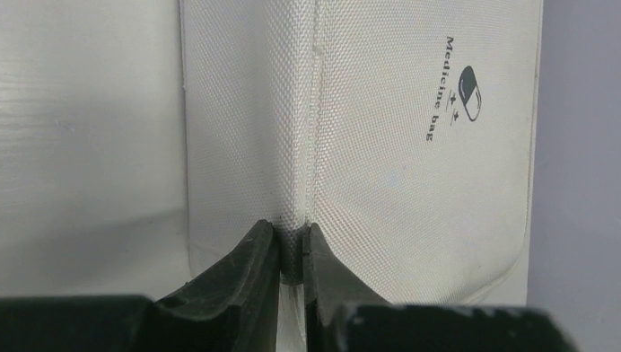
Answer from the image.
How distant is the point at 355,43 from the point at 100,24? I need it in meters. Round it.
0.11 meters
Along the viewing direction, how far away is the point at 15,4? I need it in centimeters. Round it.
14 centimeters
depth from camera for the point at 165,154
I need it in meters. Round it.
0.19 meters
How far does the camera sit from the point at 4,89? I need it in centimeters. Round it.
14 centimeters
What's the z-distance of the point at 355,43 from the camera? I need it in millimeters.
156 millimeters
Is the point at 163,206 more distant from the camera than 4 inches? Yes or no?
Yes
